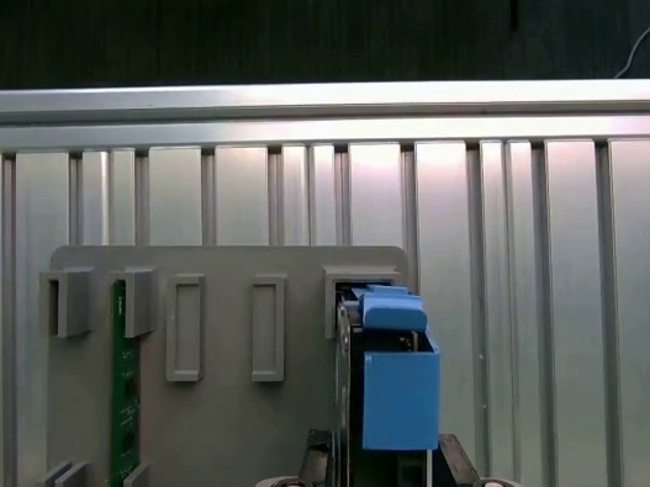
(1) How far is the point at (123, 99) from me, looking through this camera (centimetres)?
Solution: 29.6cm
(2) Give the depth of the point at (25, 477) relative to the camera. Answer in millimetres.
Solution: 291mm
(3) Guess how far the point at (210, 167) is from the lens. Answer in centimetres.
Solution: 29.6cm
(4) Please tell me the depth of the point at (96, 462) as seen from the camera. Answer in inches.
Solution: 11.1in
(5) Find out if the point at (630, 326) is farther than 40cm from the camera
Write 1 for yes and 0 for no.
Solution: 0
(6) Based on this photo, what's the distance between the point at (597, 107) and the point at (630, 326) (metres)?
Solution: 0.135m
